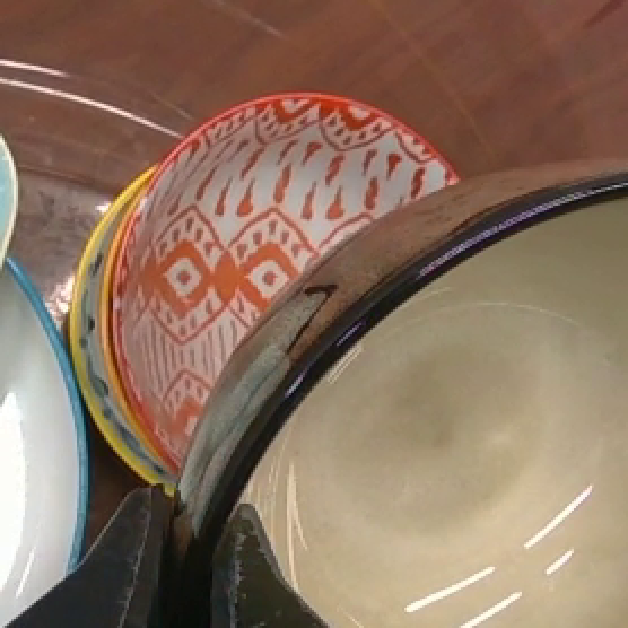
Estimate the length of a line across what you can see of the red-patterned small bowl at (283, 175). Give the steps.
Real size: about 9.9 cm
Edge pixels: (118, 367), (368, 107)
Size in the image = sqrt((368 - 118)^2 + (367 - 107)^2) = 361 px
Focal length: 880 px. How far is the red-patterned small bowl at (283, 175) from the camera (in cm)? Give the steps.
Depth = focal length * real size / size in the image = 880 * 9.9 / 361 = 24.1 cm
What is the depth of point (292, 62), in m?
0.353
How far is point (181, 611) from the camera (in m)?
0.116
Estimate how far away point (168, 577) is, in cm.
11.9
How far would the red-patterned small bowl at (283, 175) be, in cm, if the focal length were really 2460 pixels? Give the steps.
Depth = focal length * real size / size in the image = 2460 * 9.9 / 361 = 67.5 cm
